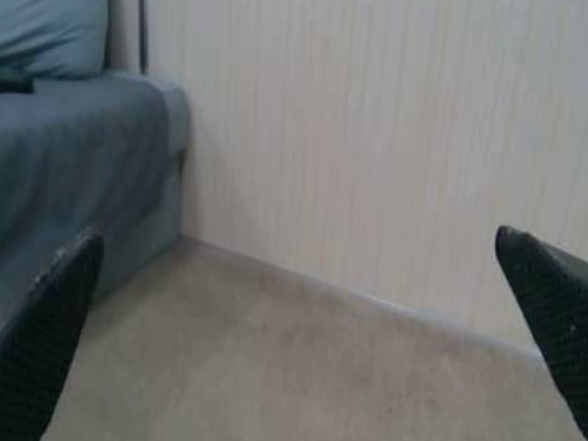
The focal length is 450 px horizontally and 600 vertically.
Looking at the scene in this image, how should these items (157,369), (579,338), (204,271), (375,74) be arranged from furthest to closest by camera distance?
1. (204,271)
2. (375,74)
3. (157,369)
4. (579,338)

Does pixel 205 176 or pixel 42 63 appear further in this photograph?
pixel 205 176

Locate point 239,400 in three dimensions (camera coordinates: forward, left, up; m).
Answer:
(0.676, 0.084, -0.206)

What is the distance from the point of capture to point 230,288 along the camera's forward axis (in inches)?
36.80

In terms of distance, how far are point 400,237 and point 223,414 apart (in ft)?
1.488

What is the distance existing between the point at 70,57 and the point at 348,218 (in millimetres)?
626

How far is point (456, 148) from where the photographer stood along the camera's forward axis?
83.4 cm

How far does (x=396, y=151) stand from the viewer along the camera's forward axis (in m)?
0.875

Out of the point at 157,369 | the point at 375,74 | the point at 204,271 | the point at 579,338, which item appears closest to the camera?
the point at 579,338

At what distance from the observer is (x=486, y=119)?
2.639 ft

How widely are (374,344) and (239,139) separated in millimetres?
436

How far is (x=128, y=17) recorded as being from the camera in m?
1.012

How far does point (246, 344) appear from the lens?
2.601 feet

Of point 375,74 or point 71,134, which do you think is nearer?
point 71,134

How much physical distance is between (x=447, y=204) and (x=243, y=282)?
1.404 ft

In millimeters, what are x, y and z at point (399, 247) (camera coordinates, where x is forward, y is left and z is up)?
(922, -210, -41)

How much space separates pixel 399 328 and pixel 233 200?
423 millimetres

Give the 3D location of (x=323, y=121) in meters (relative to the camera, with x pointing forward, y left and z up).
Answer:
(0.912, -0.058, 0.151)

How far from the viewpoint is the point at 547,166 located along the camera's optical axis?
78.8 cm

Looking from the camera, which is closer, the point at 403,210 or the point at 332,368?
the point at 332,368

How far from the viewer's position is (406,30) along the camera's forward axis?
81.4cm

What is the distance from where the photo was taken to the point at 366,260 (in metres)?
0.954

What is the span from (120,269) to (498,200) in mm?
732
